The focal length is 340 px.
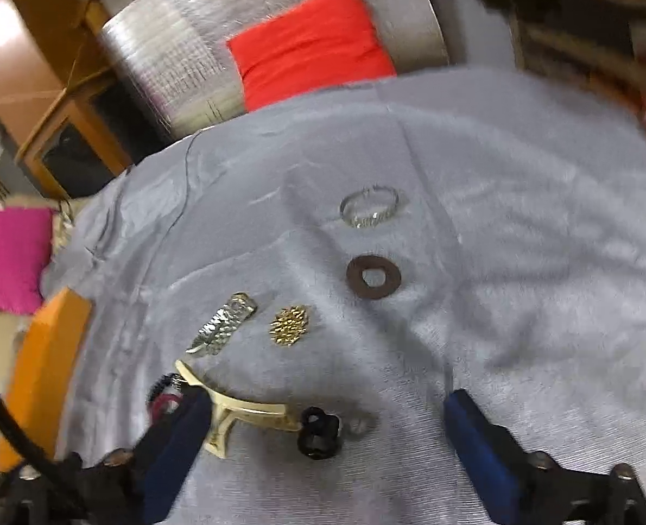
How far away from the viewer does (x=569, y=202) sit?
0.772ft

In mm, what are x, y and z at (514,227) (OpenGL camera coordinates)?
(159, 33, -245)

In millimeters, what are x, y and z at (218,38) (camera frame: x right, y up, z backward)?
(-315, 695, -817)

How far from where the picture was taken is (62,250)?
67.6 centimetres

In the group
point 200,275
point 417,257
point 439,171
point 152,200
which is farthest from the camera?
point 152,200

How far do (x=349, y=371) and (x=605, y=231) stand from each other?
9.48 inches

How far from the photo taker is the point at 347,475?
6.78 inches

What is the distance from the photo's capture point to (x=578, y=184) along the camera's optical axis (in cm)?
24.1

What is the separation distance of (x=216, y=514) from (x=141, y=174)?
759 mm

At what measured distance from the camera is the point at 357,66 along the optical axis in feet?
2.285

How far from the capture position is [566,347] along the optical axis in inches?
6.41

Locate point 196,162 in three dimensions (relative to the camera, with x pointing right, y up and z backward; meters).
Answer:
(-0.267, 0.218, -0.650)

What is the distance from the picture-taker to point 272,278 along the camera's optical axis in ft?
1.059

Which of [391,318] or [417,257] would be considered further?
[417,257]

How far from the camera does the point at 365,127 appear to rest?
18.75 inches

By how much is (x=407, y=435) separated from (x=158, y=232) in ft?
1.832

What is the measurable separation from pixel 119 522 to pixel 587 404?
0.221 metres

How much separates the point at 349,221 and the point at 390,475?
0.234 m

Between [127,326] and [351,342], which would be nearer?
[351,342]

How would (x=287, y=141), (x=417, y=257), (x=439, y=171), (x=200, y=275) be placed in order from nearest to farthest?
(x=417, y=257)
(x=439, y=171)
(x=200, y=275)
(x=287, y=141)

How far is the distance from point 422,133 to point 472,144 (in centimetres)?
7.8

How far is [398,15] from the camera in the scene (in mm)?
723
